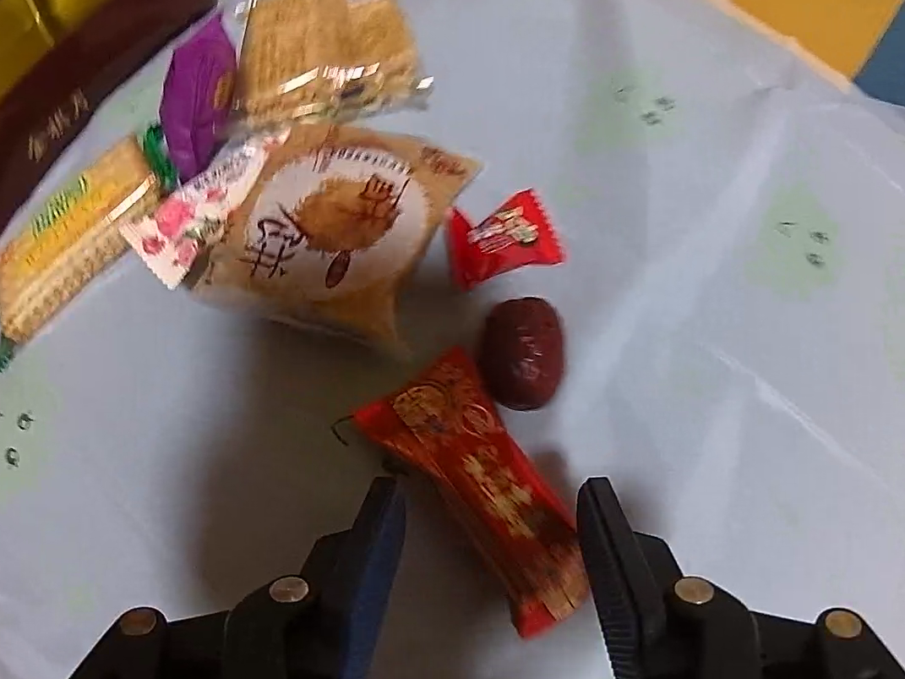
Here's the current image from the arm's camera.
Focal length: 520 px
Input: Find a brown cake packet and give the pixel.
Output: 341,236
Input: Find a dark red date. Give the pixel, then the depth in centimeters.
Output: 525,354, 14.4 cm
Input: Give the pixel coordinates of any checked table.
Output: No checked table in view, so I can't say.
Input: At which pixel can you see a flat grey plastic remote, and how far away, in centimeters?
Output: The camera can't see the flat grey plastic remote from here.
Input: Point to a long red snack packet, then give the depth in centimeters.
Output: 477,481, 13.4 cm
